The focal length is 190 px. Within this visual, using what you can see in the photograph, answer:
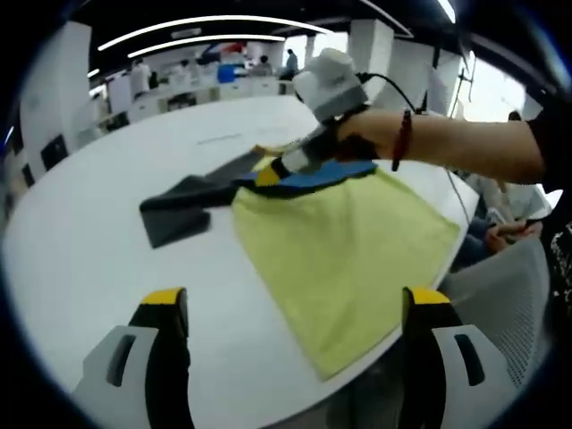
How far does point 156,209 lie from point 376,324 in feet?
1.112

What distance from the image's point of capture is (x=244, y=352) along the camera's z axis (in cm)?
13.6

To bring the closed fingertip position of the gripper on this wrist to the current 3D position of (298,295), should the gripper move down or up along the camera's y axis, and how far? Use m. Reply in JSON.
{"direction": "down", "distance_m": 0.040}

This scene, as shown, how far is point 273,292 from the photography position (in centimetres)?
18.8

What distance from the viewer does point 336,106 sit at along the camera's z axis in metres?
0.176

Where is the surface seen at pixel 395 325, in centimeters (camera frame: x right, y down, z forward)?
(11.4, 12.8, 16.0)

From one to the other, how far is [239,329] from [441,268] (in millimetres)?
291

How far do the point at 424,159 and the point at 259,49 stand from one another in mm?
6392

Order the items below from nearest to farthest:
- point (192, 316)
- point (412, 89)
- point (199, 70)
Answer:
point (192, 316), point (199, 70), point (412, 89)

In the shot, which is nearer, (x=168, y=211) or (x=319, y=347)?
(x=319, y=347)

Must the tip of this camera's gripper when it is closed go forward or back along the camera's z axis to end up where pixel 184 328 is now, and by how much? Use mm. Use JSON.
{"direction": "back", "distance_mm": 53}

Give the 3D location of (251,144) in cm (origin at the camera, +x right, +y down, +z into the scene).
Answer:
(-10.5, -16.6, 45.2)

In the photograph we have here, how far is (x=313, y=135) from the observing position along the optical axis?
203mm

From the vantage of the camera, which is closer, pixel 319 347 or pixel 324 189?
pixel 319 347

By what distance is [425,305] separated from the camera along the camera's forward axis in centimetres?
7.1

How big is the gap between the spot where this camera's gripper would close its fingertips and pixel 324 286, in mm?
89

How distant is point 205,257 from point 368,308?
200 millimetres

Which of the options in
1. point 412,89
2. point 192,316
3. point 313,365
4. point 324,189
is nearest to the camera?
point 313,365

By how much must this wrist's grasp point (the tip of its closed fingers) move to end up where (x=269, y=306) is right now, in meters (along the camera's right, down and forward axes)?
(-0.022, 0.048, 0.052)

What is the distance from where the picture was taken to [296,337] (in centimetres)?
15.3

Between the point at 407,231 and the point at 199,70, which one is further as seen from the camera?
the point at 199,70

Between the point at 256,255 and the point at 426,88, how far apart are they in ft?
15.427

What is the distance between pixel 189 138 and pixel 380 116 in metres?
0.523

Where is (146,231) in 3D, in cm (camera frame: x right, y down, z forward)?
(-22.0, 3.1, 22.1)

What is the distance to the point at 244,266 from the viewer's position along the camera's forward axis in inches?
8.20

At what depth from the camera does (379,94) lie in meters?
3.347

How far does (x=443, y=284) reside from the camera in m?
0.197
